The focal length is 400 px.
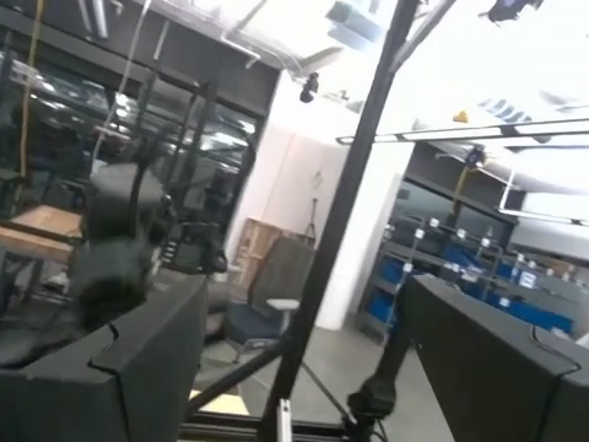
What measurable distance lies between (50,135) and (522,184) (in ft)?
18.352

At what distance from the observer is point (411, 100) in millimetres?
3921

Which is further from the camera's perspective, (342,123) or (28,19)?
(342,123)

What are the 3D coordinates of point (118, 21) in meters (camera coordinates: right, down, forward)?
(-1.882, -2.128, 4.158)

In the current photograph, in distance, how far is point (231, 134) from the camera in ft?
15.631

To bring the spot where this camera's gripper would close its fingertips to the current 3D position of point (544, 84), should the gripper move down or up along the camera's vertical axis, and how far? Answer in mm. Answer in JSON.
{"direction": "up", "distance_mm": 1031}

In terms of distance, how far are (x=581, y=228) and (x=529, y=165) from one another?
965 mm

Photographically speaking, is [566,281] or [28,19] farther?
[566,281]

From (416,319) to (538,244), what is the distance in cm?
579.5

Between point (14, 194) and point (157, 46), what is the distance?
2.166m

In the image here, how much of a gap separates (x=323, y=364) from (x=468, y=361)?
3.778 metres

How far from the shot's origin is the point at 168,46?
4.437 metres

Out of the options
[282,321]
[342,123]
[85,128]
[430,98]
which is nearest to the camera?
[282,321]

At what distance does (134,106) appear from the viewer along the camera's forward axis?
4.317 metres

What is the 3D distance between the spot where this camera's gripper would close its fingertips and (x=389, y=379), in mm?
861

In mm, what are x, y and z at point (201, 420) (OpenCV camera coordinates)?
(-191, 409, 801)

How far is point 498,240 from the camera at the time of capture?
5314mm

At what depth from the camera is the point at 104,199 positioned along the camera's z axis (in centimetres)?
33.4

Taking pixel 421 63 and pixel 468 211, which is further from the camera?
pixel 468 211

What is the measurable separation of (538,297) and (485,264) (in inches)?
26.47

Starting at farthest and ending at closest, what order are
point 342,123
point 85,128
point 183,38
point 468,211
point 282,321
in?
point 468,211, point 342,123, point 183,38, point 85,128, point 282,321

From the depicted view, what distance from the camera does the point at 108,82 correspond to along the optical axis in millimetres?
4177

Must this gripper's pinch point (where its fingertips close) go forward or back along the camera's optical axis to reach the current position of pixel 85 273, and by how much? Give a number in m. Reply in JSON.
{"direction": "forward", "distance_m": 0.209}

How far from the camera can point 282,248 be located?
2783 mm

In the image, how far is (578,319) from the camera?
453.9 cm

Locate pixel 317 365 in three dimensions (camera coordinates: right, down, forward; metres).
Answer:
(0.199, 1.290, 3.551)

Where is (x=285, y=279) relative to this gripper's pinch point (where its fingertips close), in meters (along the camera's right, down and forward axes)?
(-0.071, 0.374, 2.579)
